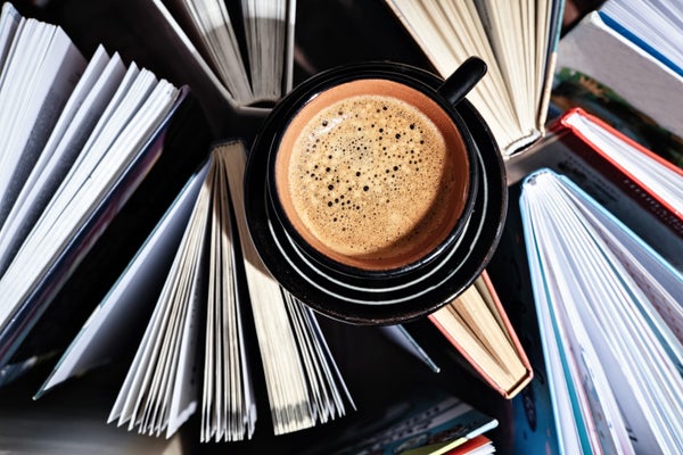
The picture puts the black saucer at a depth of 46 centimeters.
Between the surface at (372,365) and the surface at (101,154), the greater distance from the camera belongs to the surface at (372,365).
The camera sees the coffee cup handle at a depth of 44 centimeters.
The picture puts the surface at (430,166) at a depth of 47 centimeters.
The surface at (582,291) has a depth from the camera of 50 centimeters.
